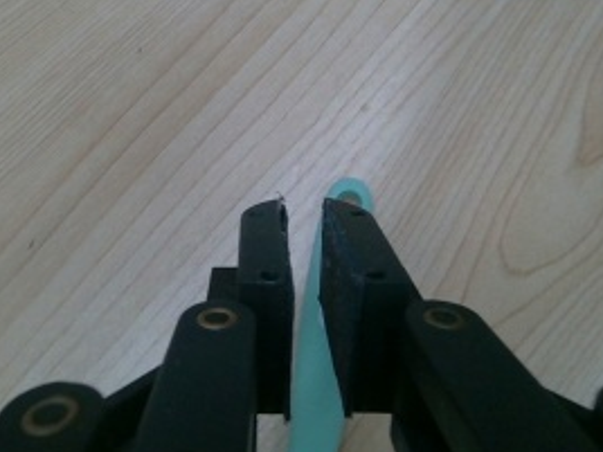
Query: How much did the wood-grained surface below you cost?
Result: I can't tell that from the photo.
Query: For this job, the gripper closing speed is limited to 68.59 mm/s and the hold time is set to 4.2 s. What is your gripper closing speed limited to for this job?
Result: 68.59 mm/s
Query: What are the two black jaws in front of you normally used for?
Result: Gripping and holding objects
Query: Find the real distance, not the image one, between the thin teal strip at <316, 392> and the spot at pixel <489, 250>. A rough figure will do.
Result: 7 centimetres.
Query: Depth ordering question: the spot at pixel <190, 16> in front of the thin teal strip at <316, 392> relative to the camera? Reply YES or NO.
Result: NO.
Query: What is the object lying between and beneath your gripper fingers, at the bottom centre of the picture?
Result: A long teal handle with a hole at its end
